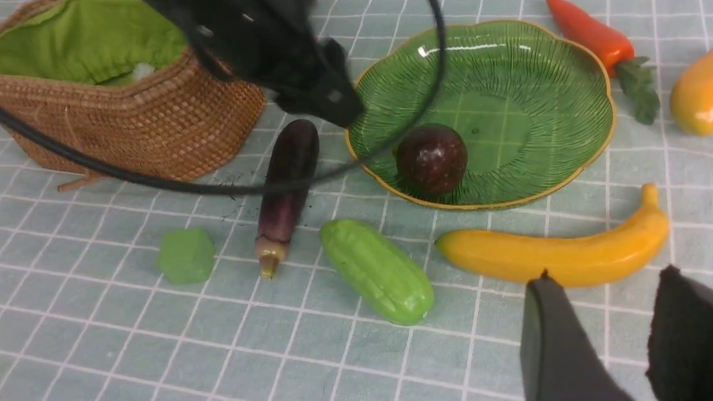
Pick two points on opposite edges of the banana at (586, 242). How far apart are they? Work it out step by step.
Actual size ~ 15.4 cm
Opposite edges: (471, 271), (669, 223)
Size in the image = sqrt((669 - 471)**2 + (271 - 223)**2) = 204 px
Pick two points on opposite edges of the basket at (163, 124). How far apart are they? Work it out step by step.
Actual size ~ 28.3 cm
Opposite edges: (16, 11), (221, 165)
Size in the image = sqrt((221 - 16)**2 + (165 - 11)**2) = 256 px
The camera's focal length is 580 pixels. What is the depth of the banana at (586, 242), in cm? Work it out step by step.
Distance from the camera = focal length * actual size / size in the image = 580 * 15.4 / 204 = 43.8 cm
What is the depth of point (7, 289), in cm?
55.9
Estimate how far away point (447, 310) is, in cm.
46.3
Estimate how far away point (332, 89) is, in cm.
38.1
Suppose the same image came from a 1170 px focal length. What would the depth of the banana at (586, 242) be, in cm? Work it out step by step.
Distance from the camera = focal length * actual size / size in the image = 1170 * 15.4 / 204 = 88.3 cm
